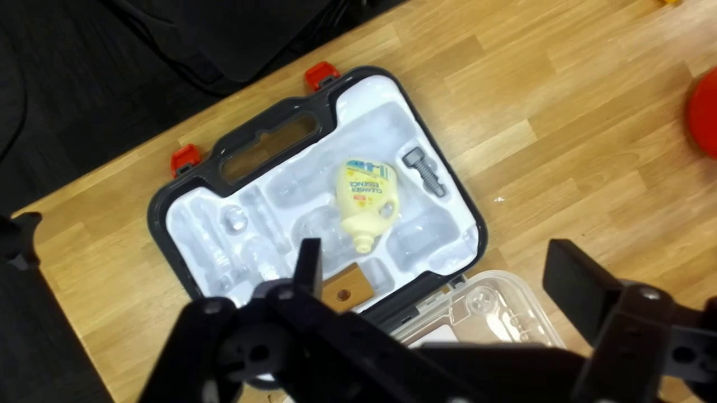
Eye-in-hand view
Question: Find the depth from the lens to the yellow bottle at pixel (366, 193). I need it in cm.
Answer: Around 37.2 cm.

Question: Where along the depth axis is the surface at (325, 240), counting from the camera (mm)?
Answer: Around 405 mm.

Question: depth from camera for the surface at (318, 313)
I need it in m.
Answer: Around 0.104 m.

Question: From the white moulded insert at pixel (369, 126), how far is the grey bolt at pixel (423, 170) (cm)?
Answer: Around 6.8 cm.

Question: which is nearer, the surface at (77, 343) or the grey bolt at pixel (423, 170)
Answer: The grey bolt at pixel (423, 170).

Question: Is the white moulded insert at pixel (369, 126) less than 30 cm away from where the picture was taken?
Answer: Nope.

